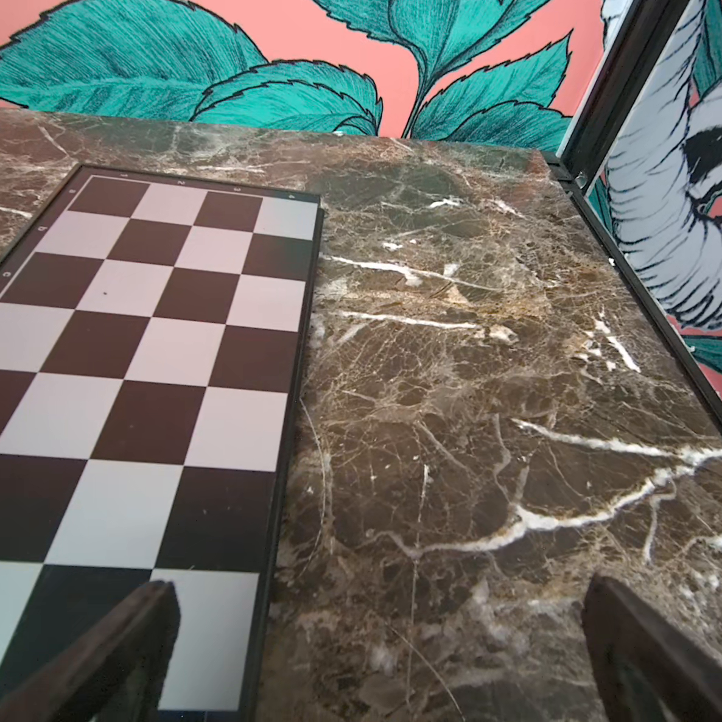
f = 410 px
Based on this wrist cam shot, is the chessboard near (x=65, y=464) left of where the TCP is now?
Yes.
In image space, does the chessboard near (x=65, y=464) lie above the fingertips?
Yes.
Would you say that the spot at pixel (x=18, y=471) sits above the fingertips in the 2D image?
Yes.
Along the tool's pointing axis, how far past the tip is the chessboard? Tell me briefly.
47 mm forward.
